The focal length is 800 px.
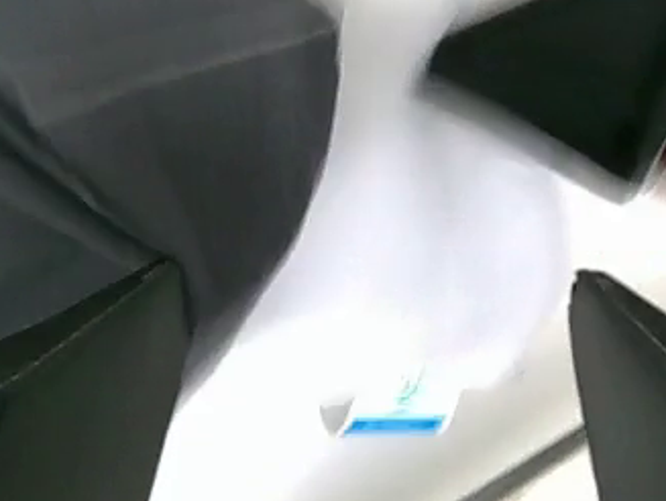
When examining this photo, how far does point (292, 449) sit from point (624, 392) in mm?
323

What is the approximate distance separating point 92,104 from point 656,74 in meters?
0.154

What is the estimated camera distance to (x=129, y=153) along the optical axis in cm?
23.8

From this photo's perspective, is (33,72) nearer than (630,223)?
Yes

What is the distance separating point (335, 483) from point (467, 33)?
0.278 m

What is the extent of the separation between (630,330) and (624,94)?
11.4 centimetres

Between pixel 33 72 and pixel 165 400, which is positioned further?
pixel 33 72

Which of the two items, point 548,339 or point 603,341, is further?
point 548,339

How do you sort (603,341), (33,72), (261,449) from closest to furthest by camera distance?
(603,341), (33,72), (261,449)

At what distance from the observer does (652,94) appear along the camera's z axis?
7.75 inches

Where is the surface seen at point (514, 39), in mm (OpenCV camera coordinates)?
(50, -58, 215)

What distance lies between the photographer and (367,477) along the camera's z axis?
433 mm

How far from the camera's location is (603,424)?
122 millimetres

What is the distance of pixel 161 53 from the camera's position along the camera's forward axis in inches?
9.20

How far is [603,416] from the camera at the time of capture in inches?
4.82

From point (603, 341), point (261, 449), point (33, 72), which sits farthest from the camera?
point (261, 449)

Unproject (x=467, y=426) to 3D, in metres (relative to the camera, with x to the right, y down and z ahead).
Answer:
(0.074, 0.096, 0.442)

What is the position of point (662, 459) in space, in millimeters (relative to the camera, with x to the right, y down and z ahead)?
(40, 25, 94)

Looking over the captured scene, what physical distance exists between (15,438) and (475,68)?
170mm

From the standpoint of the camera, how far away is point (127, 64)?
231mm

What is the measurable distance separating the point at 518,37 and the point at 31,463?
16.8 cm

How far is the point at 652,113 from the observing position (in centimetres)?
19.7

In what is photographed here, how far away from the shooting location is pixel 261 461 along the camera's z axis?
41.5cm
